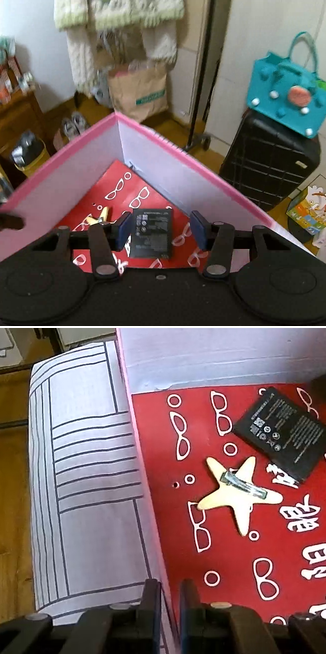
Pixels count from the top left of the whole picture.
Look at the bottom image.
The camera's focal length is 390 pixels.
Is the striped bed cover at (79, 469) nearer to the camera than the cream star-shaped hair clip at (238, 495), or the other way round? The cream star-shaped hair clip is nearer the lens.
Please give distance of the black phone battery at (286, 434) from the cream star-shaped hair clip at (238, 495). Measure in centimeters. Around 5.7 centimeters.
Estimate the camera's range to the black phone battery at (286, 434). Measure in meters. It's 0.257 meters away.
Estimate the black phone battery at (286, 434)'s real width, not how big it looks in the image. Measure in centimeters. Probably around 6.2 centimeters.
